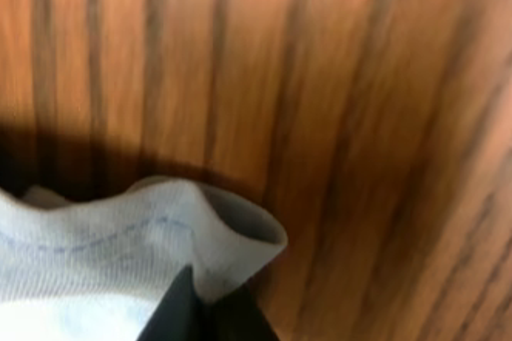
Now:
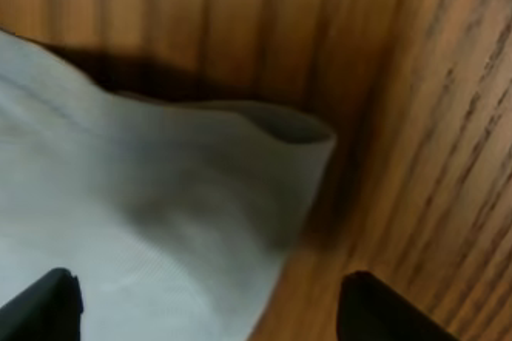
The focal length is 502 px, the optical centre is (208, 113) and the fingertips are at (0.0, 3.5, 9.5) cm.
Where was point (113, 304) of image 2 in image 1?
out of view
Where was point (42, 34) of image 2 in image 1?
[30, 132]
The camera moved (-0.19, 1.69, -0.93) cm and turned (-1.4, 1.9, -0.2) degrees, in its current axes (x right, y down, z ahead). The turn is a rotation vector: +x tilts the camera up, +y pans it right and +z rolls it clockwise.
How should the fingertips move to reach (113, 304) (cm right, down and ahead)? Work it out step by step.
Same point in image 1: out of view, so can't triangulate
Depth by eye ~ 13.3 cm
Right of the camera = (x - centre x) * depth / focal length = (113 - 208) * 13.3 / 502 = -2.5 cm
Down from the camera = (y - centre y) * depth / focal length = (304 - 113) * 13.3 / 502 = 5.1 cm
Offset = (right, down, depth) - fingertips = (-2.5, 5.1, 13.3) - (0.0, 3.5, 9.5) = (-2.5, 1.6, 3.8) cm
Between the fingers? no
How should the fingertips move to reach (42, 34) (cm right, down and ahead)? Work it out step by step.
Same point in image 1: (30, 132)
Lens distortion: small
Without the rotation = (30, 132) rotated by (1.4, -1.9, 0.2) degrees = (11, 119)
Parallax in y = 119 - 34 = 85 px
Pixels from centre = 119 - 113 = 6 px
Depth = (focal length * move down - pixels from centre * move ahead) / parallax = (502 * 1.69 - 6 * (-0.93)) / 85 = (848.38 - (-5.58)) / 85 = 853.96 / 85 = 10.0 cm
Right of the camera = (x - centre x) * depth / focal length = (42 - 208) * 10.0 / 502 = -3.3 cm
Down from the camera = (y - centre y) * depth / focal length = (34 - 113) * 10.0 / 502 = -1.6 cm
Offset = (right, down, depth) - fingertips = (-3.3, -1.6, 10.0) - (0.0, 3.5, 9.5) = (-3.3, -5.1, 0.5) cm
Between the fingers? no
